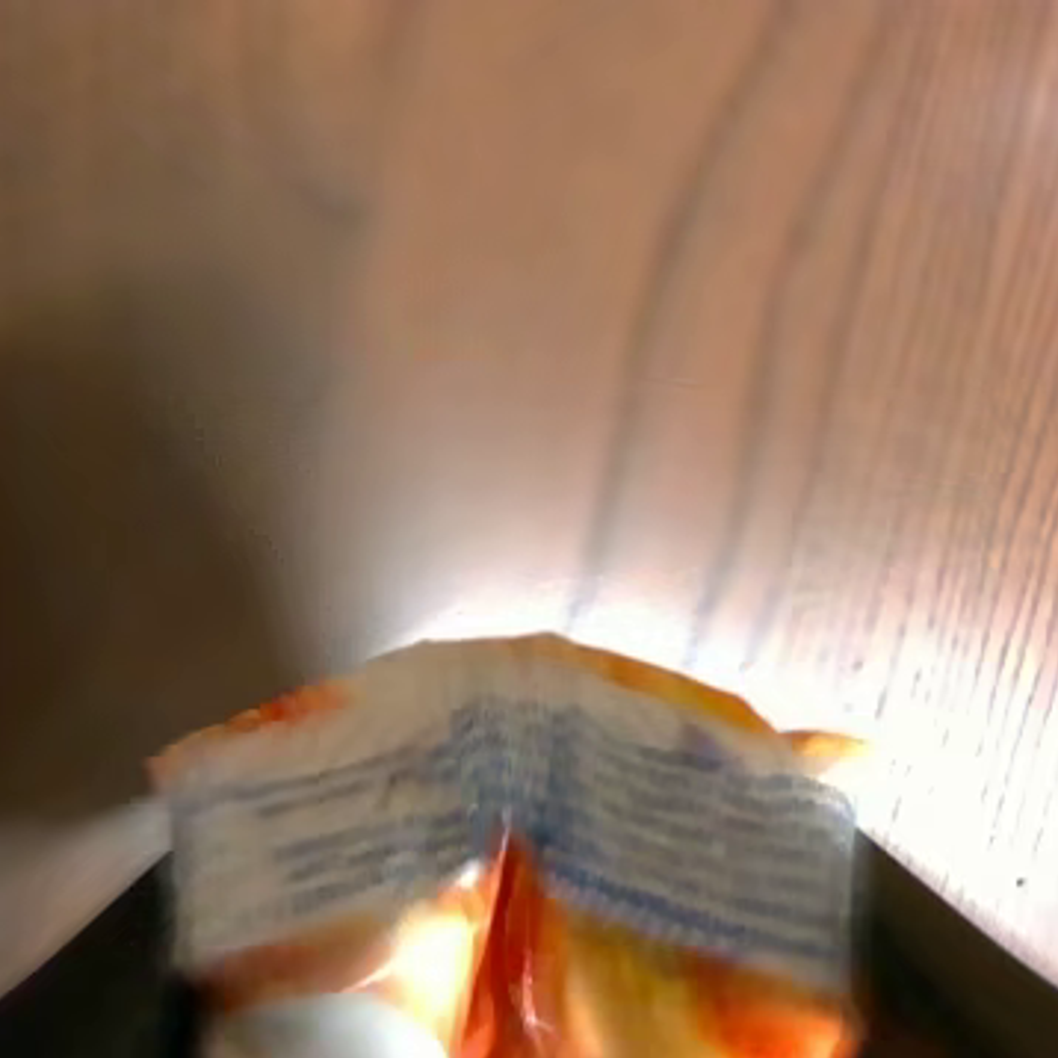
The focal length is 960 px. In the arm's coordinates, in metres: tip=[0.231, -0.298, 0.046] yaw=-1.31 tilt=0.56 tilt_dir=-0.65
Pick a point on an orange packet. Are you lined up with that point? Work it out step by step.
Orange packet: pixel (524, 843)
Spot straight below the gripper: (497, 880)
Gap right in the image ~ -0.008 m, ignoring height (the point only appears right of the landing spot because of the viewpoint)
Gap up in the image ~ 0.014 m
Image right, in the arm's axes = (cos(yaw), sin(yaw)) = (cos(-1.31), sin(-1.31)) = (0.258, -0.966)
Image up, in the arm's axes = (-sin(yaw), cos(yaw)) = (0.966, 0.258)
Move = gap right * image right + gap up * image up = -0.008 * (0.258, -0.966) + 0.014 * (0.966, 0.258) = (0.011, 0.011) m
Target = tip + move = (0.231, -0.298) + (0.011, 0.011) = (0.242, -0.287) m
Distance to move = sqrt(0.011**2 + 0.011**2) = 0.016 m
Lined up (within 0.02 m)? 0.016 < 0.02, so yes
